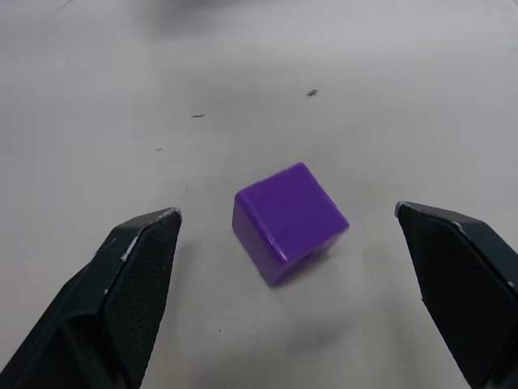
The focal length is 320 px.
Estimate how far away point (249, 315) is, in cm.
11.7
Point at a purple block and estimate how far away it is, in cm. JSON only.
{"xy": [286, 220], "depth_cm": 10.7}
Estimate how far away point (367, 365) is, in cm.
10.8
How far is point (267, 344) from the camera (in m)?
0.11
